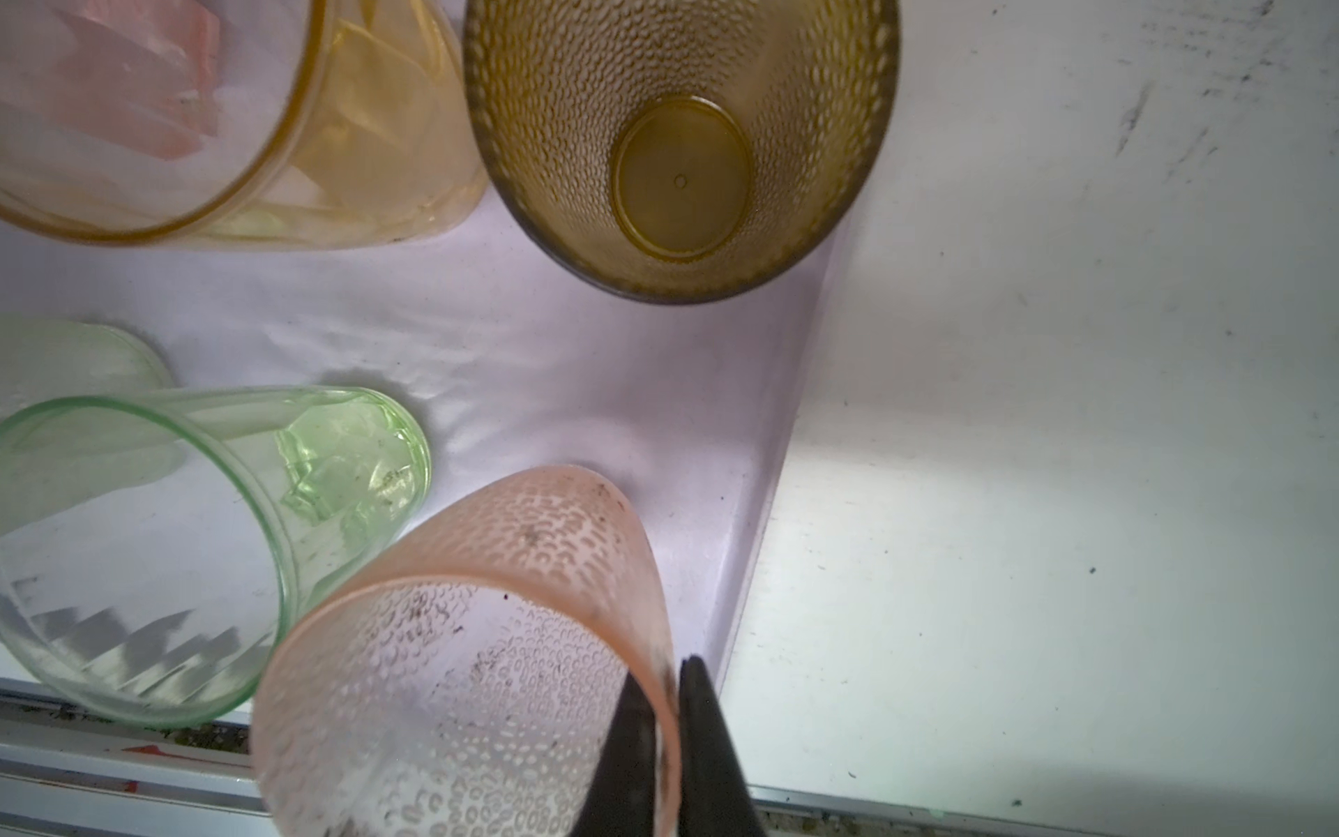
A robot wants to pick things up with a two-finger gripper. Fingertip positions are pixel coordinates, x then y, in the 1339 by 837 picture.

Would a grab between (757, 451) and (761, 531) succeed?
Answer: No

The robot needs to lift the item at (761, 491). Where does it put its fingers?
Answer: [[720, 483], [797, 502]]

